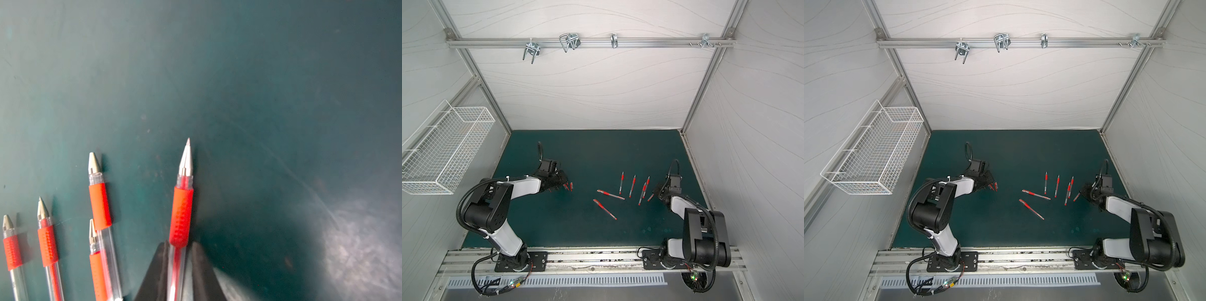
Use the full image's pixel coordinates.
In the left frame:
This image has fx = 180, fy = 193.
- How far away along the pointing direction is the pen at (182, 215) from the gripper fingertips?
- approximately 0.4 inches
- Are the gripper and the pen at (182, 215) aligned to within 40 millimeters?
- yep
